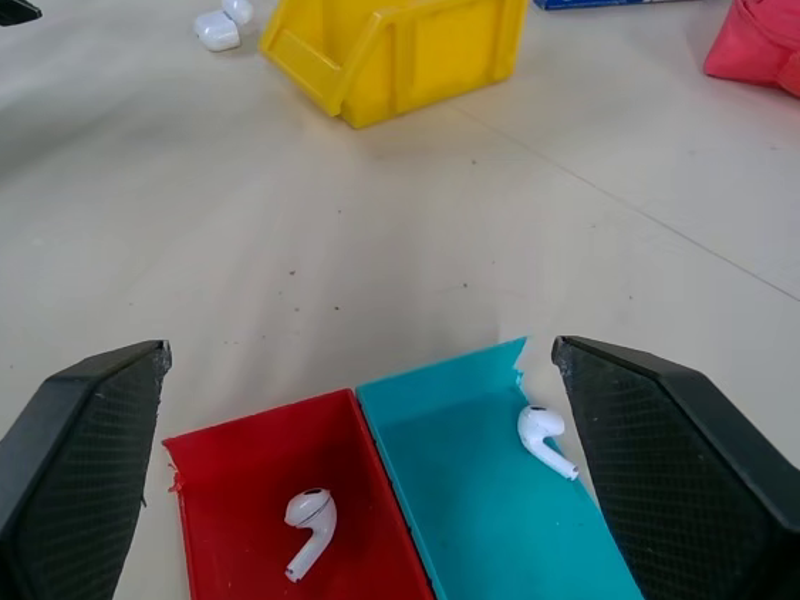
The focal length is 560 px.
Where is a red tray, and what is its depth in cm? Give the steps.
Pixel: (242, 467)
Edges: (191, 585), (405, 526)
Apparent size = sqrt((405 - 191)^2 + (585 - 526)^2) = 222 px
Real size: about 7.4 cm
Depth = focal length * real size / apparent size = 560 * 7.4 / 222 = 18.7 cm
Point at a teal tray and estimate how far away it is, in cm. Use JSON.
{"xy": [523, 562], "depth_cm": 18.2}
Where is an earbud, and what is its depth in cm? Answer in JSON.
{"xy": [311, 509], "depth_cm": 18.4}
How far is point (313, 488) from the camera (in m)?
0.204
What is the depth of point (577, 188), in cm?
33.4
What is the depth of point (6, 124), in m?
0.418
